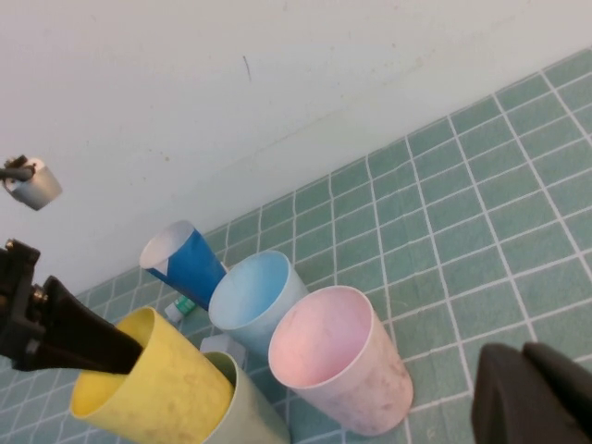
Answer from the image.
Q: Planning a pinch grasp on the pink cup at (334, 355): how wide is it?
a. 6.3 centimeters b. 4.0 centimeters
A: a
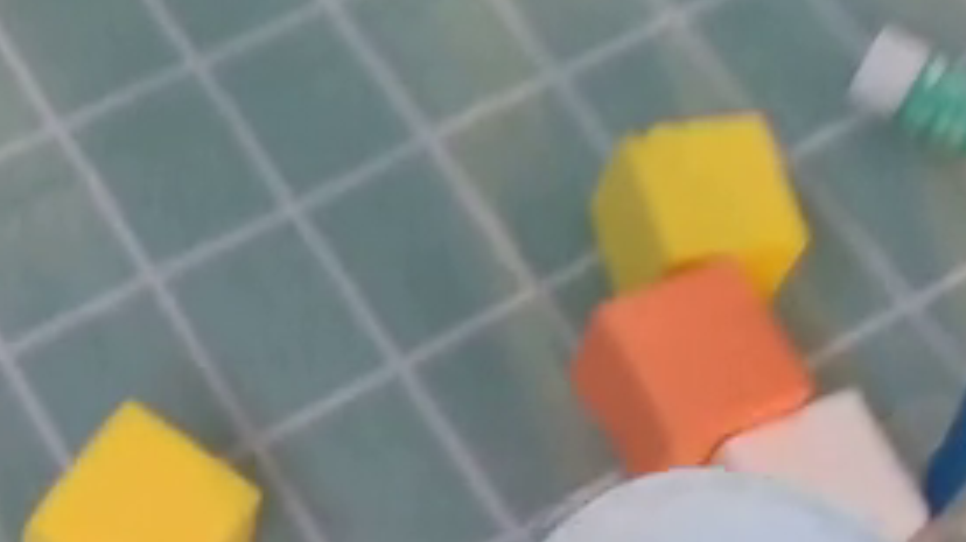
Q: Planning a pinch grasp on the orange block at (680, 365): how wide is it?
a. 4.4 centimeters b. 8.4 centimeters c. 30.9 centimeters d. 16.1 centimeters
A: a
